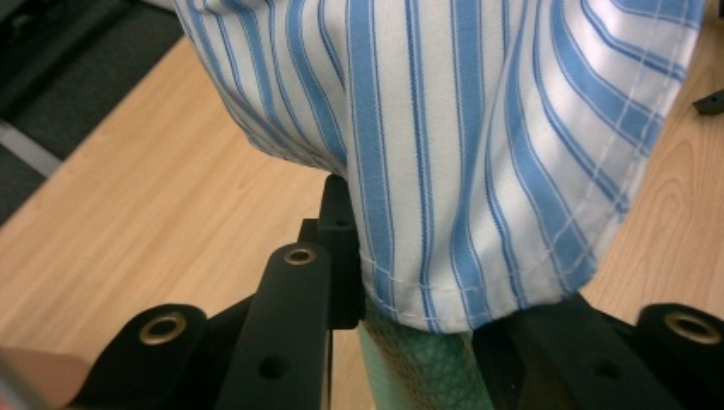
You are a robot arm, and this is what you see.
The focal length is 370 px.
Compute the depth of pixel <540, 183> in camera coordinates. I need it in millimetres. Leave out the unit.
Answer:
61
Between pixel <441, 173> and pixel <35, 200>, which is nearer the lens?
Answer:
pixel <441, 173>
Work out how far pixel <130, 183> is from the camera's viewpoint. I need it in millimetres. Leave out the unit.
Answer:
339
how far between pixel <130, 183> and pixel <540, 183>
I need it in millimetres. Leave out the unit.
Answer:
369
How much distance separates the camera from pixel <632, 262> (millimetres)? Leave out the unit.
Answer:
251
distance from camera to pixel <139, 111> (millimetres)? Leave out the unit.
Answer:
374
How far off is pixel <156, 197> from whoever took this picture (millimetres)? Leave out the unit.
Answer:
329
